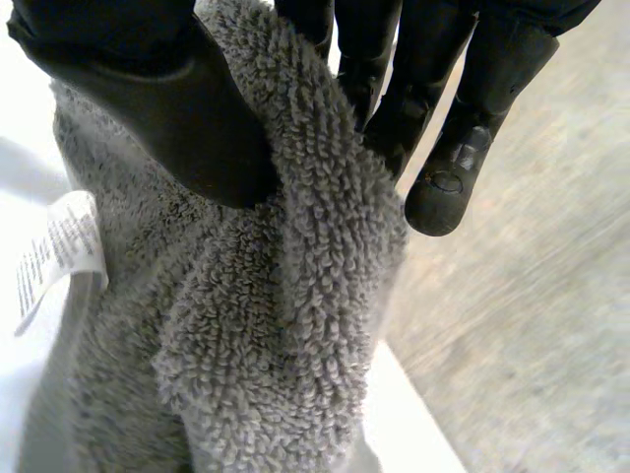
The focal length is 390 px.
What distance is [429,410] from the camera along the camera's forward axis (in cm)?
66.1

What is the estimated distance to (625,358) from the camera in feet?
1.763

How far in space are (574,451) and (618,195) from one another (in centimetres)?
38.1

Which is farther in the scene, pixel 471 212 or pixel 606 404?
pixel 471 212

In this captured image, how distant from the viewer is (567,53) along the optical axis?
26.42 inches

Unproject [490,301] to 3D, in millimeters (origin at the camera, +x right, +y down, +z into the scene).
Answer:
(301, 114, 650)

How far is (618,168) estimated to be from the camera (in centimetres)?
59.2

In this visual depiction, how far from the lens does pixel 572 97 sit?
2.137 feet

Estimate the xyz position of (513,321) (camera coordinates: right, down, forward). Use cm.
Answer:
(32.6, 14.3, 62.3)

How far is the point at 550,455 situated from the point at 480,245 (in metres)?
0.328

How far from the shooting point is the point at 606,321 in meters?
0.558

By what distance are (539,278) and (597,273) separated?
0.076 m

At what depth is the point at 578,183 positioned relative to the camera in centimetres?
61.8

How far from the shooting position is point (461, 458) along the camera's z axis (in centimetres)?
61.8

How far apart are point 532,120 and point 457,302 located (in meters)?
0.346

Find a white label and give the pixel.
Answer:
[54,251]
